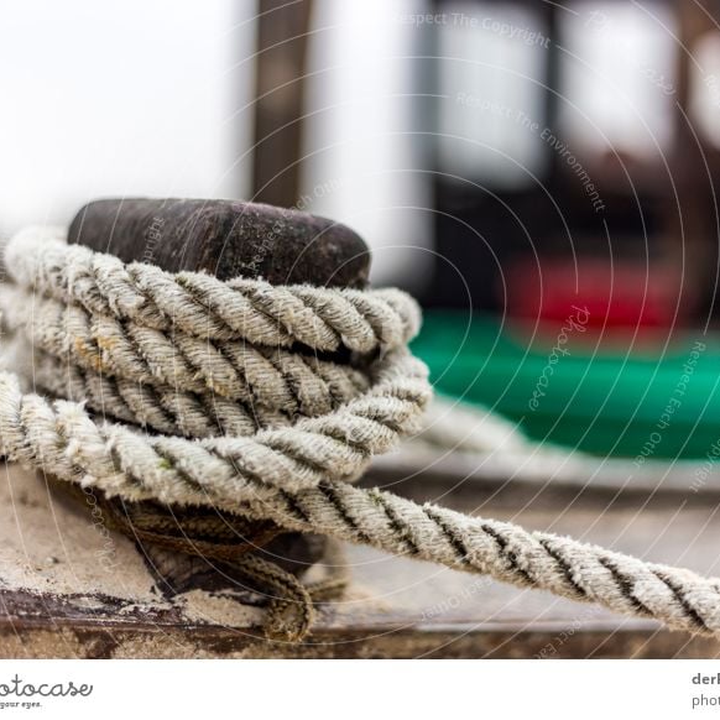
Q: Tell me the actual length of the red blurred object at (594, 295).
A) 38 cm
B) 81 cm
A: A)
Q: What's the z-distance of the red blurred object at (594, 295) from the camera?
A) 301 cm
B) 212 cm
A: A)
